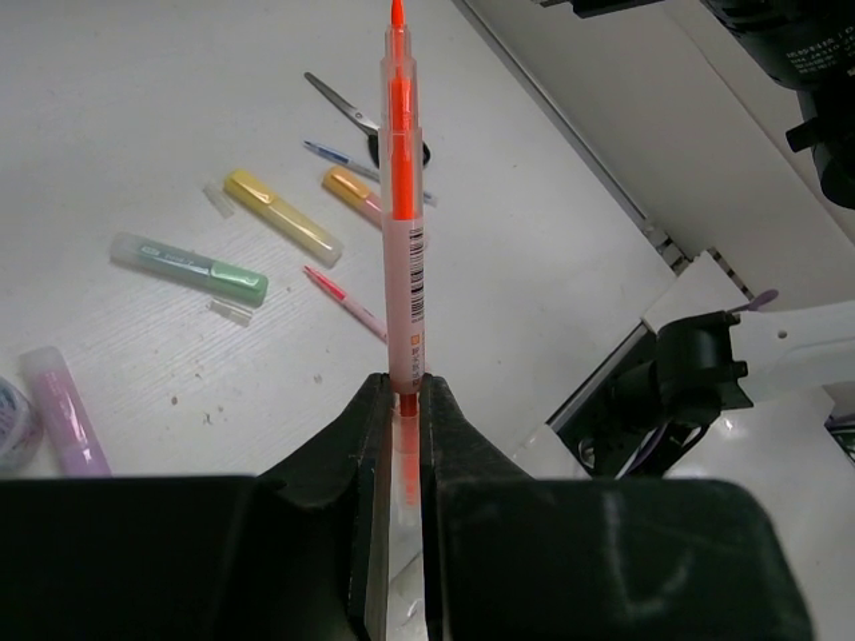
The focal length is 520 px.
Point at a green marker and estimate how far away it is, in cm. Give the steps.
Pixel: (215, 277)
Opposite edges: (113, 243), (264, 292)
Span in the image = √((264 − 113)² + (292 − 243)²) = 159 px
Physical span ≈ 11.9 cm
Distance = focal length × physical span / span in the image = 520 × 11.9 / 159 = 38.9 cm
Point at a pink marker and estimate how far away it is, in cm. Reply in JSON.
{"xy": [48, 379], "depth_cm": 34.6}
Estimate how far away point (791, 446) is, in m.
0.639
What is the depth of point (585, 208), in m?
0.651
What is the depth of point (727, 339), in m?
0.427
